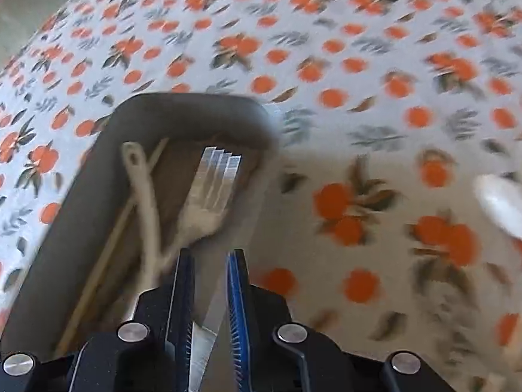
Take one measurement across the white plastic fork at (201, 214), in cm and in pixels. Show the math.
True span: about 2.8 cm
Edge pixels: (183, 207), (222, 222)
Span in the image = sqrt((222 - 183)^2 + (222 - 207)^2) = 42 px
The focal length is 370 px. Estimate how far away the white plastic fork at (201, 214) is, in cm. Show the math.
Depth = focal length * true span / span in the image = 370 * 2.8 / 42 = 24.7 cm
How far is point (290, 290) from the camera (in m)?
0.20
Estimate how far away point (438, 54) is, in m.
0.27
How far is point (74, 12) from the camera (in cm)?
53.2
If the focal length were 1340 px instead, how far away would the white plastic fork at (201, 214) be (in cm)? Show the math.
Depth = focal length * true span / span in the image = 1340 * 2.8 / 42 = 89.3 cm
